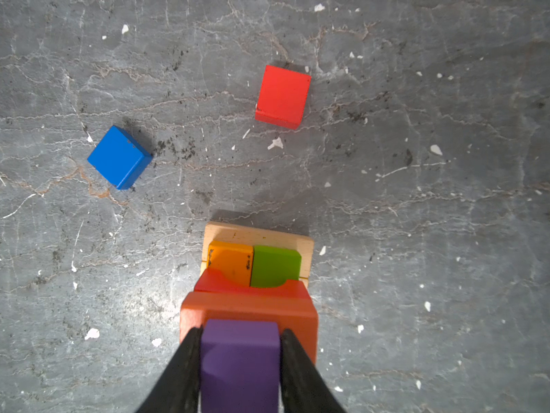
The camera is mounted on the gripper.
How much should the claw move across and up or down to aim at the blue cube @ (121, 159)? Left: 7.9 centimetres and up: 4.3 centimetres
Which side of the fingers is the red cube @ (286, 85) on, and how far over? Right: 3.1 centimetres
what's the forward distance to the blue cube @ (121, 159) from the fingertips along the tool axis ~9.3 centimetres
Find the gripper-frame vertical offset from the pointing axis to the orange-red block @ (293, 313). Up: 0.5 centimetres
How far off is the purple block @ (240, 346) from the hand's fingertips? ~1.1 centimetres
How far away along the pointing direction is the orange-red block @ (293, 313) from the gripper fingertips? ~0.7 centimetres
Can you see if the orange-red block @ (293, 313) is left of the fingertips? Write 1 for yes and 0 for no. 0
